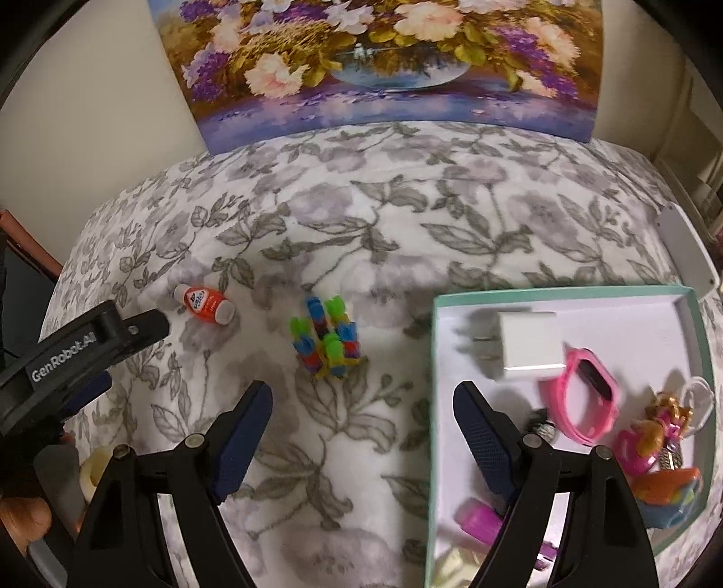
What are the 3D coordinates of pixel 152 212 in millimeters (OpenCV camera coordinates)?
(-325, -154, 323)

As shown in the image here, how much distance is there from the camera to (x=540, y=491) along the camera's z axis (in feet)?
0.159

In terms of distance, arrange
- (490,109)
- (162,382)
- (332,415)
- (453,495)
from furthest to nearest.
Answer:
1. (490,109)
2. (162,382)
3. (332,415)
4. (453,495)

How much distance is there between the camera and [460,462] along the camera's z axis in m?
0.142

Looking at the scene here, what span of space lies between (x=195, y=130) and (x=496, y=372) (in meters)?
0.553

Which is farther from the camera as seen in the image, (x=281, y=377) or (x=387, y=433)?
(x=281, y=377)

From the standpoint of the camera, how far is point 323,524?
139mm

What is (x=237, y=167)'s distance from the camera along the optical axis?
0.312 meters

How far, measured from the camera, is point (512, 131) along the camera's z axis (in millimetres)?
262

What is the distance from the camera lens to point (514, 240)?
7.80 inches

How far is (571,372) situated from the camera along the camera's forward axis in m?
0.134

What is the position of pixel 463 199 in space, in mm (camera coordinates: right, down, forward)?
(92, -100, 221)

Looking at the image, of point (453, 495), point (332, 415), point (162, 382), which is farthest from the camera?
point (162, 382)

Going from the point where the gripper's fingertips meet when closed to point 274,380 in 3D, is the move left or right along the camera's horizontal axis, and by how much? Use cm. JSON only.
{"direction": "left", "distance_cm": 6.2}

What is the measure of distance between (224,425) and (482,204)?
0.806 ft

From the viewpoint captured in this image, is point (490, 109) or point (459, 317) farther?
point (490, 109)

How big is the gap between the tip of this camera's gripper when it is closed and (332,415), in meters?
0.055

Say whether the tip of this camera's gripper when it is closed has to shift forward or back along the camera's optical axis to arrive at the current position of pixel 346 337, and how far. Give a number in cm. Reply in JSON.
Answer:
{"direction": "forward", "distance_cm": 2.4}

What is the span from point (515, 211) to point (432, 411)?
0.190m

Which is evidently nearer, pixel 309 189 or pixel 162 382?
pixel 162 382

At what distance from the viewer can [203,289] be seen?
211mm

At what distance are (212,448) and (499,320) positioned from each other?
0.155m

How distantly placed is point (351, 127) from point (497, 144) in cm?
18.3

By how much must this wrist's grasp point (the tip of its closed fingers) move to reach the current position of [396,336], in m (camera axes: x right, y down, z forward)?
(0.023, -0.019, 0.055)

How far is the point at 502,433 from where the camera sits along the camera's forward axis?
7.4 cm

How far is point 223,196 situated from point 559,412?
388 mm

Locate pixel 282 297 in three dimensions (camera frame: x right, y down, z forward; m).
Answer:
(-0.061, -0.011, 0.212)
